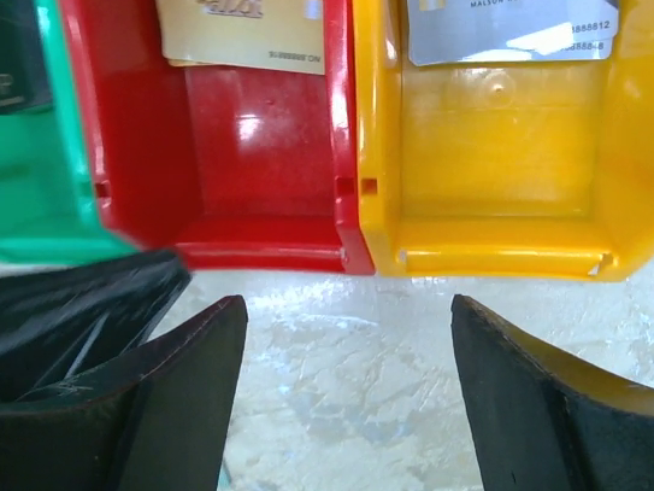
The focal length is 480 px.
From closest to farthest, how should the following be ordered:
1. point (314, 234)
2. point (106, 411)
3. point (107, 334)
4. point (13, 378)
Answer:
1. point (106, 411)
2. point (13, 378)
3. point (107, 334)
4. point (314, 234)

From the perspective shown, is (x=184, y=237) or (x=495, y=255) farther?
(x=184, y=237)

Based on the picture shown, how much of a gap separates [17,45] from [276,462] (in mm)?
306

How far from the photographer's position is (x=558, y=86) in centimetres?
22.5

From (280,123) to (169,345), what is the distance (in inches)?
7.33

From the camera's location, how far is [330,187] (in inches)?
10.54

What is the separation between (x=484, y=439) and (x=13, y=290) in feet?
0.502

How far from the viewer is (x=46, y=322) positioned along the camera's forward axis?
0.156 metres

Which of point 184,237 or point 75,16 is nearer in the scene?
point 75,16

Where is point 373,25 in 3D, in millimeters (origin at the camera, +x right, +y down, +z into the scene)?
(17, -78, 167)

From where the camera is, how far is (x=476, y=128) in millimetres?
240

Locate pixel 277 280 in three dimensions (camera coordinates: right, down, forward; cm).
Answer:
(-3.1, 2.2, 30.0)

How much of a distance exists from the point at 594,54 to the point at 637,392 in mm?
174

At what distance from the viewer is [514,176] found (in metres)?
0.242

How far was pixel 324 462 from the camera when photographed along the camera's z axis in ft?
1.098

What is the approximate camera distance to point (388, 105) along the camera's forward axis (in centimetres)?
18.9

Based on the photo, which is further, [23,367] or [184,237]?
[184,237]

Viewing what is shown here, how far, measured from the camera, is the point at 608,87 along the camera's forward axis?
0.696ft

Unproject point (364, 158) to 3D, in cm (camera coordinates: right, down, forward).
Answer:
(1.4, -3.3, 18.2)

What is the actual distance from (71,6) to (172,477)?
0.613 ft

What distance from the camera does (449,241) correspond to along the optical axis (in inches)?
8.83

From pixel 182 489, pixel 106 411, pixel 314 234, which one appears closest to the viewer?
pixel 106 411

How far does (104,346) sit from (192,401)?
97 mm
